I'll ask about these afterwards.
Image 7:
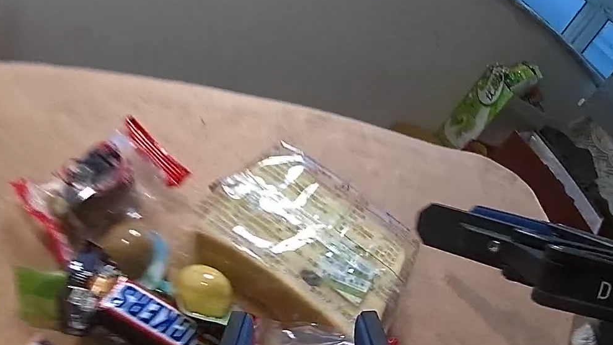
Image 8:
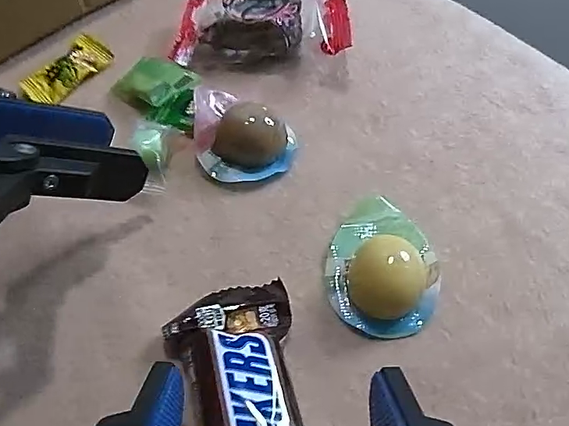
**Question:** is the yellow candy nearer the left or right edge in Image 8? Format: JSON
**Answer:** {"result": "right"}

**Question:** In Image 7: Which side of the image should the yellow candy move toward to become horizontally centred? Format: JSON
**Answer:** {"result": "right"}

